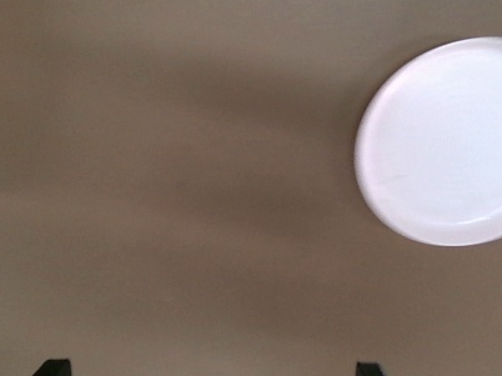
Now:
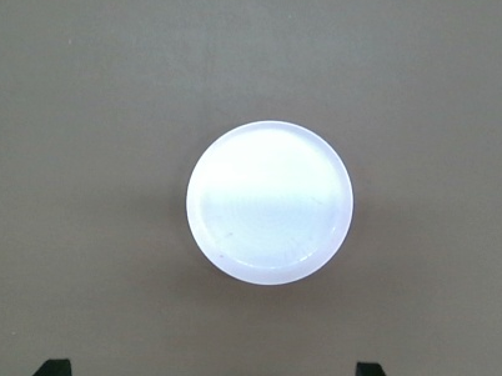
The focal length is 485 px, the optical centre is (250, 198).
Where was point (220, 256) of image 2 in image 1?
[380, 201]
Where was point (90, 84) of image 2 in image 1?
out of view
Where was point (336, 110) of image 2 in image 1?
out of view
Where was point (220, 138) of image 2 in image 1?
[425, 53]
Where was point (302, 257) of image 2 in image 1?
[479, 217]
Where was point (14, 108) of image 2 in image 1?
out of view
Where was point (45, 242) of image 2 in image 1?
[165, 148]
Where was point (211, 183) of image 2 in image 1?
[392, 107]
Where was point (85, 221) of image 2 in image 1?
[220, 130]
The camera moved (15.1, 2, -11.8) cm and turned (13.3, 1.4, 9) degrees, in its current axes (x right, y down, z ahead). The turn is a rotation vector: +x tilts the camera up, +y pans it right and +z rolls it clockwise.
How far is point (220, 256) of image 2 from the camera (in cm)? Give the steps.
Same point in image 1: (380, 201)
Lens distortion: small
With the camera's turn undone = (380, 201) rotated by (-13.3, -1.4, -9) degrees = (378, 295)
Disparity in x = 378 - 220 = 158 px
Pixels from centre = 378 - 250 = 128 px
Depth = (focal length × move right - pixels from centre × move ahead) / disparity = (485 × 15.1 - 128 × (-11.8)) / 158 = (7323.5 - (-1510.4)) / 158 = 8833.9 / 158 = 55.9 cm
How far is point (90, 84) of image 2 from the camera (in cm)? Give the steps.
Same point in image 1: out of view, so can't triangulate
Estimated depth ≈ 53.0 cm
